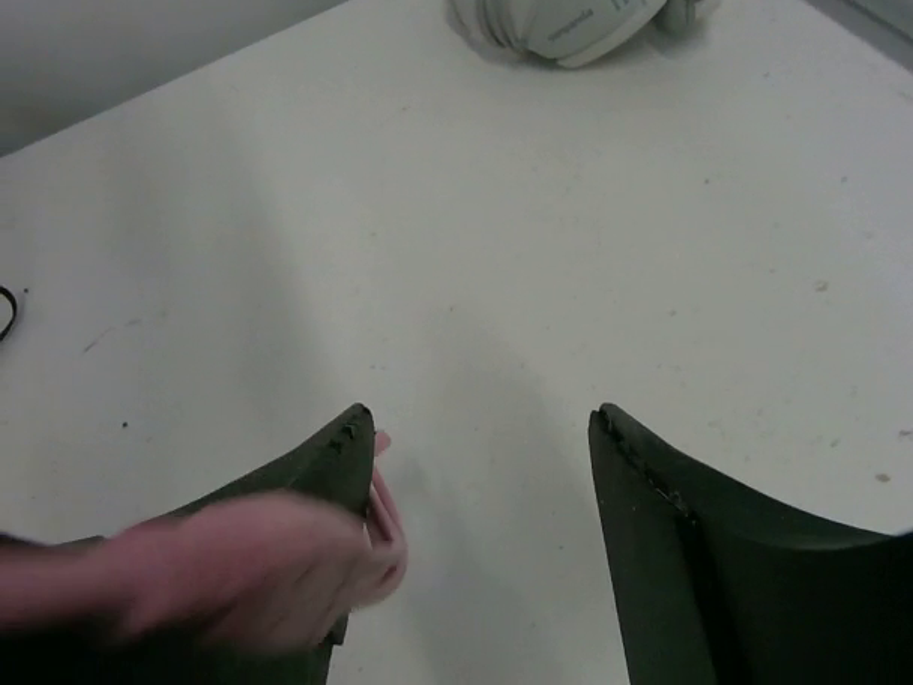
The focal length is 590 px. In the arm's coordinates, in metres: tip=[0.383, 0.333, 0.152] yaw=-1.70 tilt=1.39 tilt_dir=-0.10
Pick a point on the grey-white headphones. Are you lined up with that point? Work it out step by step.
Grey-white headphones: pixel (563, 9)
Where the gripper would land if lowered straight down: (537, 549)
Error right in the picture ≈ 0.041 m
Error up in the picture ≈ 0.333 m
Picture right, in the arm's axes = (cos(yaw), sin(yaw)) = (cos(-1.70), sin(-1.70)) = (-0.129, -0.992)
Picture up, in the arm's axes = (-sin(yaw), cos(yaw)) = (0.992, -0.129)
Move = error right × picture right + error up × picture up = 0.041 × (-0.129, -0.992) + 0.333 × (0.992, -0.129) = (0.325, -0.084) m
Target = tip + move = (0.383, 0.333) + (0.325, -0.084) = (0.708, 0.249) m
Length of the move = √(0.325² + (-0.084)²) = 0.336 m
Lined up (within 0.02 m)? 0.336 ≥ 0.02, so no
